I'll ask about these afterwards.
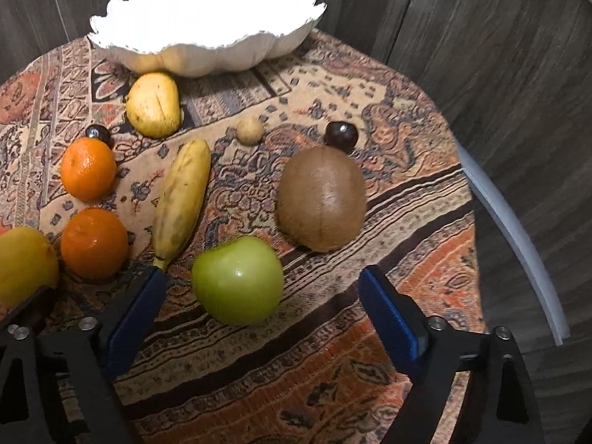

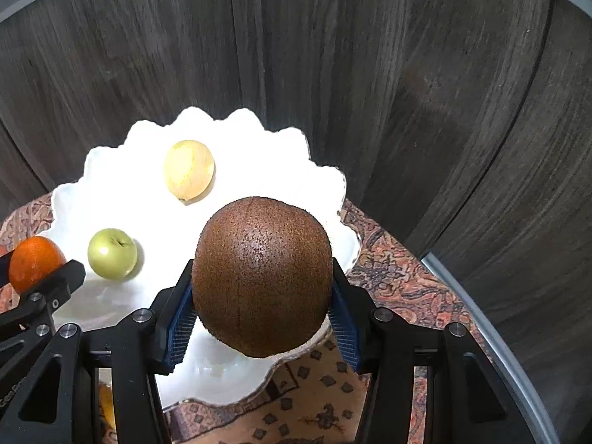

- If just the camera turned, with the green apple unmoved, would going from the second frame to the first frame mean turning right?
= no
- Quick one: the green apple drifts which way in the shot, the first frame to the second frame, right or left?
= left
